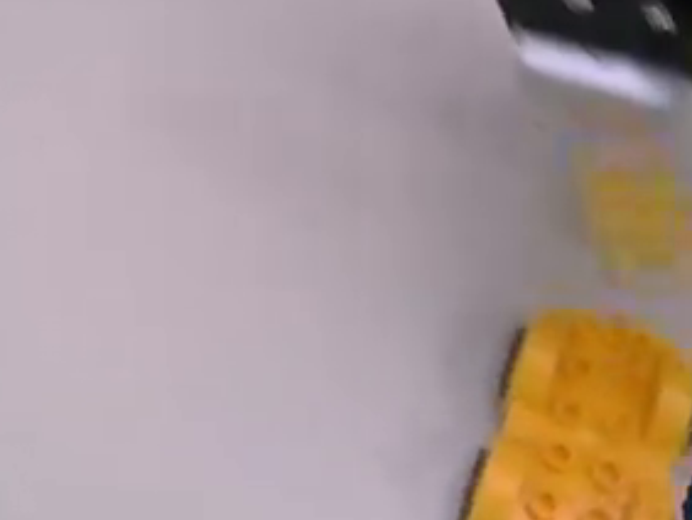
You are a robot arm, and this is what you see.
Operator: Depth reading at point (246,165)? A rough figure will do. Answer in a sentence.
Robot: Point (246,165) has a depth from the camera of 41 centimetres.
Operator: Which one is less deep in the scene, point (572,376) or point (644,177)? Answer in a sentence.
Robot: Of point (644,177) and point (572,376), the one nearer the lens is point (572,376).
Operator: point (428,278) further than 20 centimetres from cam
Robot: yes
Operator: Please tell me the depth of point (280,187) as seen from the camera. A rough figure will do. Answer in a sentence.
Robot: The camera's distance to point (280,187) comes out to 40 centimetres.
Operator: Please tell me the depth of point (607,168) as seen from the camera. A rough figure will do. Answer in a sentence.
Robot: Looking through the camera, point (607,168) is about 39 centimetres away.
